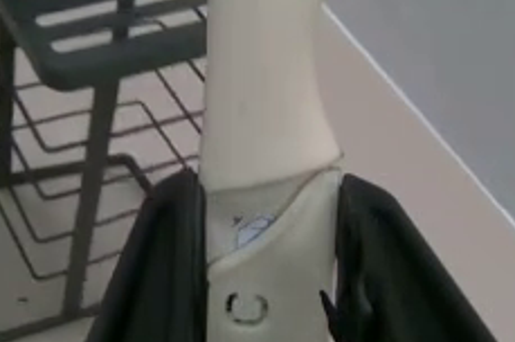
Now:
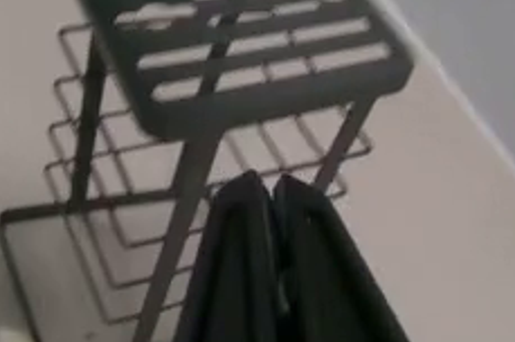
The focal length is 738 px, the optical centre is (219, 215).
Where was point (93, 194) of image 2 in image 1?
[17, 168]
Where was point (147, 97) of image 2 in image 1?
[46, 49]
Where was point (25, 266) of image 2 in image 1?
out of view
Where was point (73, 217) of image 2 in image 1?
out of view
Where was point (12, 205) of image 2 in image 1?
out of view
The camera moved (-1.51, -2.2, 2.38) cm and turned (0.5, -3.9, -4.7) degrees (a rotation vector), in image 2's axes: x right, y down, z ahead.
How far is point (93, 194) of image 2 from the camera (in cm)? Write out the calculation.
In image 1: (17, 168)
Lens distortion: small
Corrected for the turn = (17, 168) rotated by (-0.5, 3.9, 4.7) degrees = (74, 161)
Disparity in y = 161 − 194 = -33 px
Pixels from centre = 161 − 215 = -54 px
Depth = (focal length × move down − pixels from centre × move ahead) / disparity = (738 × (-2.2) − (-54) × 2.38) / (-33) = (-1623.6 − (-128.52)) / (-33) = -1495.08 / (-33) = 45.3 cm
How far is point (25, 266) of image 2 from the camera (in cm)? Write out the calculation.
In image 1: out of view, so can't triangulate
Estimated depth ≈ 41.8 cm
